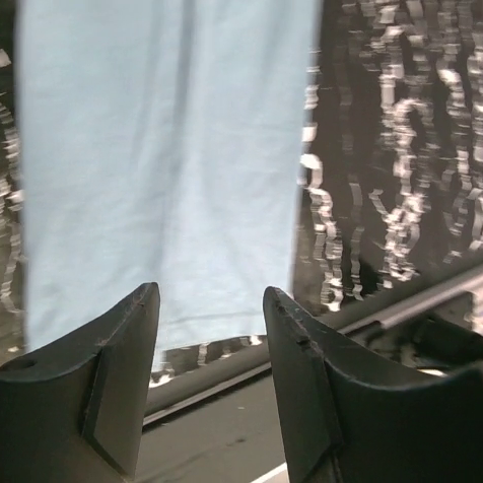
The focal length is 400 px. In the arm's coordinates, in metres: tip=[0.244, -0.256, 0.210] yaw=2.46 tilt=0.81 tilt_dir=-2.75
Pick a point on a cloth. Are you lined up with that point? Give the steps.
Cloth: at (159, 105)
Where the gripper would land, going straight down: (106, 228)
Gap right in the image ≈ 0.044 m
Gap up in the image ≈ 0.097 m
Image right, in the arm's axes = (cos(yaw), sin(yaw)) = (cos(2.46), sin(2.46)) = (-0.777, 0.630)
Image up, in the arm's axes = (-sin(yaw), cos(yaw)) = (-0.630, -0.777)
Move = gap right × image right + gap up × image up = 0.044 × (-0.777, 0.630) + 0.097 × (-0.630, -0.777) = (-0.095, -0.048) m
Target = tip + move = (0.244, -0.256) + (-0.095, -0.048) = (0.149, -0.304) m
Distance to move = √((-0.095)² + (-0.048)²) = 0.106 m
Lined up (within 0.02 m)? 0.106 ≥ 0.02, so no
